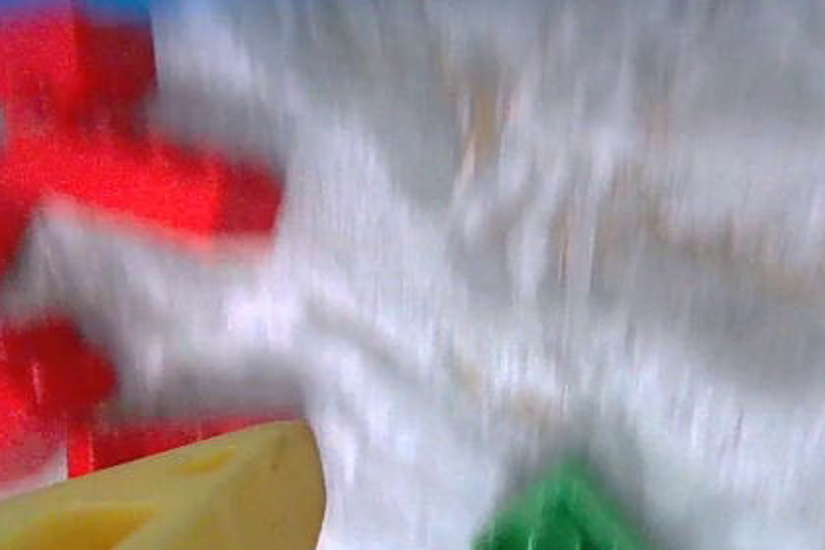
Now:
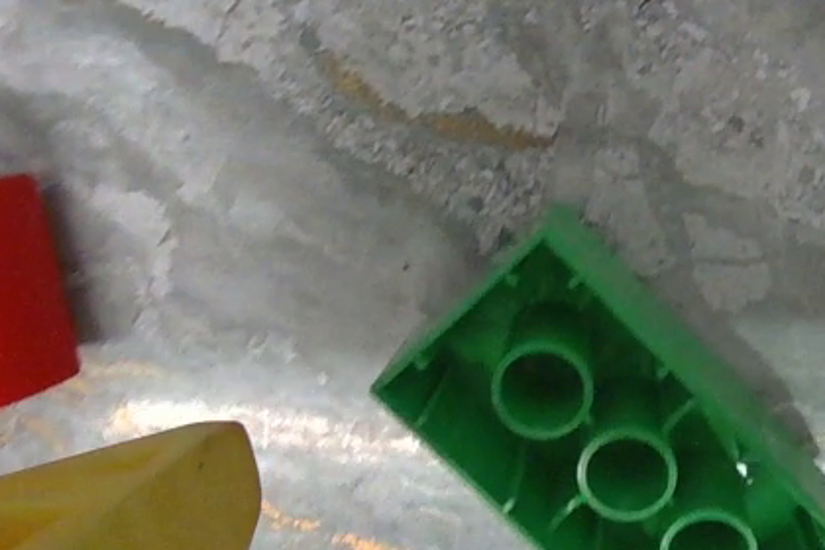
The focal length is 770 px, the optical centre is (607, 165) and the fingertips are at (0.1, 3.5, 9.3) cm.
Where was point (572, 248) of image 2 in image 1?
[576, 489]
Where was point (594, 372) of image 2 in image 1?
out of view
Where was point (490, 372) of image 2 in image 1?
out of view
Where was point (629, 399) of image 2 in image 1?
out of view
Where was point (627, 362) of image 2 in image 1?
out of view
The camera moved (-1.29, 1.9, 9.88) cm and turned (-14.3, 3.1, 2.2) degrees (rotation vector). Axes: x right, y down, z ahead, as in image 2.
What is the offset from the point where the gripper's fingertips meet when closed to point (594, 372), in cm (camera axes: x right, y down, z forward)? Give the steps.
Same point in image 1: out of view, so can't triangulate
Depth by eye: about 11.0 cm
Right of the camera = (x - centre x) * depth / focal length = (594 - 607) * 11.0 / 770 = -0.2 cm
Down from the camera = (y - centre y) * depth / focal length = (372 - 165) * 11.0 / 770 = 3.0 cm
From the fingertips = (right, down, depth) - fingertips = (-0.2, 3.0, 11.0) - (0.1, 3.5, 9.3) = (-0.3, -0.5, 1.7) cm
Would closing now pinch that exact spot? no
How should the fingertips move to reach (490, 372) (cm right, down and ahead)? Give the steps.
Same point in image 1: out of view, so can't triangulate
Depth by eye: about 11.0 cm
Right of the camera = (x - centre x) * depth / focal length = (490 - 607) * 11.0 / 770 = -1.7 cm
Down from the camera = (y - centre y) * depth / focal length = (372 - 165) * 11.0 / 770 = 3.0 cm
From the fingertips = (right, down, depth) - fingertips = (-1.7, 3.0, 11.0) - (0.1, 3.5, 9.3) = (-1.8, -0.5, 1.7) cm
Would closing now pinch that exact spot? no
